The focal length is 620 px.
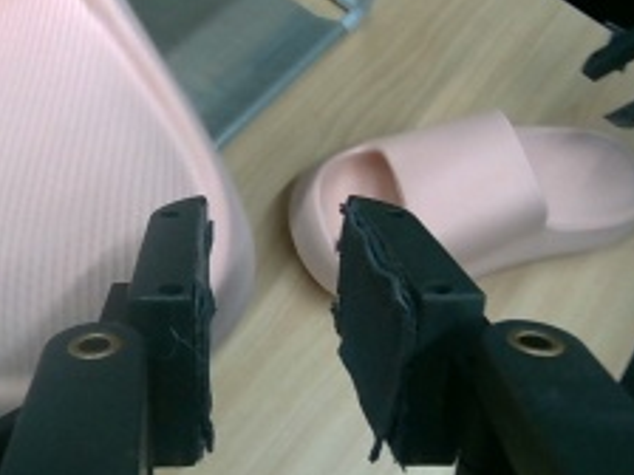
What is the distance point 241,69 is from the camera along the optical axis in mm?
441

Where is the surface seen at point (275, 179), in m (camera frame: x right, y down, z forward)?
(-0.028, -0.038, 0.408)

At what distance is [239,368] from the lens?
13.53 inches

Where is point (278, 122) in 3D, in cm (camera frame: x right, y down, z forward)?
(-2.8, -7.9, 42.9)

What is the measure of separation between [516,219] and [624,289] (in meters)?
0.13

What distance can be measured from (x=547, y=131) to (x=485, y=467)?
411mm

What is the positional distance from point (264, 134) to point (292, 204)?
7.7cm

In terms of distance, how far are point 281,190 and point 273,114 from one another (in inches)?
2.42

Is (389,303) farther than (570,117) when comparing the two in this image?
No

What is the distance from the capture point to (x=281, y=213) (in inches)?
15.63

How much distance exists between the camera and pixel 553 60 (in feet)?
1.74

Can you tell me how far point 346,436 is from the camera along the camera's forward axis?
34.3 cm

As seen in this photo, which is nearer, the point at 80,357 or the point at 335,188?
the point at 80,357

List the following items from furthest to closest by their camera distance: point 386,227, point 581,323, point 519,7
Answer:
point 519,7, point 581,323, point 386,227

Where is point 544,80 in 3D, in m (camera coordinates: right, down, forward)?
(0.176, -0.123, 0.515)

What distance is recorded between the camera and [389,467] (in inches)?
13.45

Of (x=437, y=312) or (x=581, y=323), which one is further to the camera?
(x=581, y=323)

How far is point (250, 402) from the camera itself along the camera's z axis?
0.34 m

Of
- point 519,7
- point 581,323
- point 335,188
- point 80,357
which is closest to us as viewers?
point 80,357

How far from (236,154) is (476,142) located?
0.492 feet

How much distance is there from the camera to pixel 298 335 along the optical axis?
1.190 feet

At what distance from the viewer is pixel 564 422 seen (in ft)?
0.21
